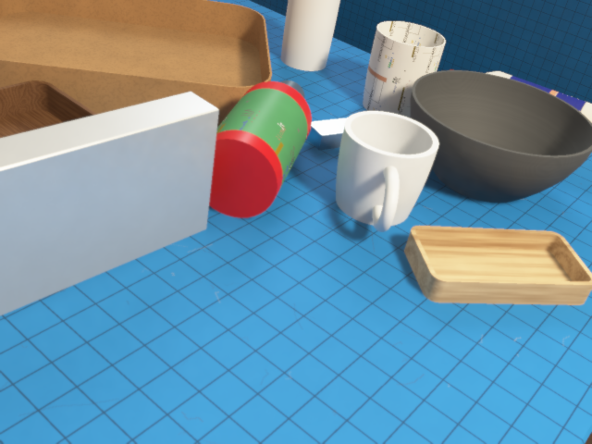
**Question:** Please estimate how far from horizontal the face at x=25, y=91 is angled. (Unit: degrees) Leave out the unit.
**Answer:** 90

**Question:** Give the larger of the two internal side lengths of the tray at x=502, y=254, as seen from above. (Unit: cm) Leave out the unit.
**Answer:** 12.0

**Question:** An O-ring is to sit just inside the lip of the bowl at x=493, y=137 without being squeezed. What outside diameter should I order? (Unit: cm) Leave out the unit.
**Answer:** 15.6

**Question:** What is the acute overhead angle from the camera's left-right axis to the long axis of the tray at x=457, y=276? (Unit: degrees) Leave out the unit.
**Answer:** 9

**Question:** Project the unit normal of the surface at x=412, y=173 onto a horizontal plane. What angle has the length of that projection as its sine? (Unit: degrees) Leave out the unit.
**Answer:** 88

